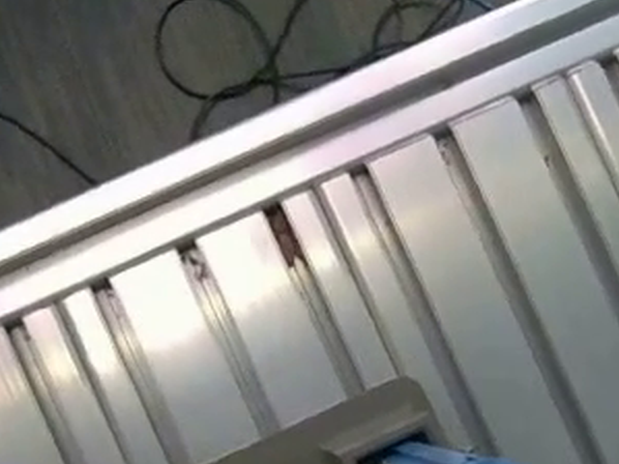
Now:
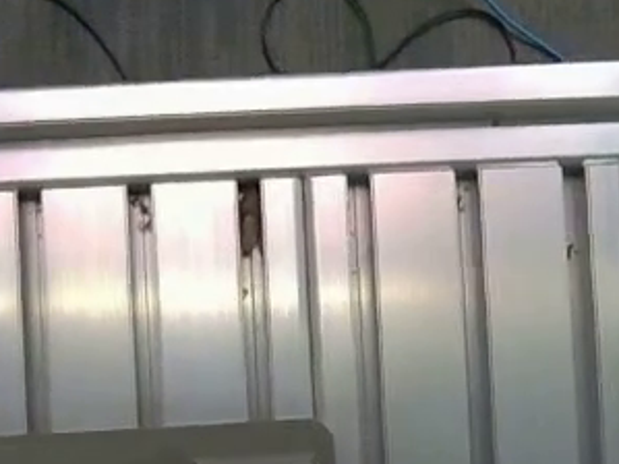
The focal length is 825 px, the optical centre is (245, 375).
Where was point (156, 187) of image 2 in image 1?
[200, 240]
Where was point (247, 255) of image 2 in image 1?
[292, 265]
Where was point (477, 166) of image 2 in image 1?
[448, 124]
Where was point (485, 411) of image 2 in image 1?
[530, 316]
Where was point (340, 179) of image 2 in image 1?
[344, 176]
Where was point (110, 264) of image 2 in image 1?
[186, 315]
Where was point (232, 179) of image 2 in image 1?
[259, 209]
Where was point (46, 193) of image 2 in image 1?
[114, 279]
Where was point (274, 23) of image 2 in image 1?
[167, 47]
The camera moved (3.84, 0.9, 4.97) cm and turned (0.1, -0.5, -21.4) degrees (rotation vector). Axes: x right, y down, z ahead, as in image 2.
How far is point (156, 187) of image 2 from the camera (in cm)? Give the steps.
Same point in image 1: (200, 240)
Lens distortion: small
With the camera's turn undone = (200, 240) rotated by (-0.1, 0.5, 21.4) degrees = (259, 236)
Parallax in x = 259 - 156 = 103 px
Pixels from centre = 259 - 245 = 14 px
Depth = (focal length × move right - pixels from centre × move ahead) / parallax = (825 × 3.84 - 14 × 4.97) / 103 = (3168 - 69.58) / 103 = 3098.42 / 103 = 30.1 cm
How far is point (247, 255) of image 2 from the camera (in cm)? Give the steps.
Same point in image 1: (292, 265)
Lens distortion: small
With the camera's turn undone = (292, 265) rotated by (-0.1, 0.5, 21.4) degrees = (336, 292)
Parallax in x = 336 - 247 = 89 px
Pixels from centre = 336 - 245 = 91 px
Depth = (focal length × move right - pixels from centre × move ahead) / parallax = (825 × 3.84 - 91 × 4.97) / 89 = (3168 - 452.27) / 89 = 2715.73 / 89 = 30.5 cm
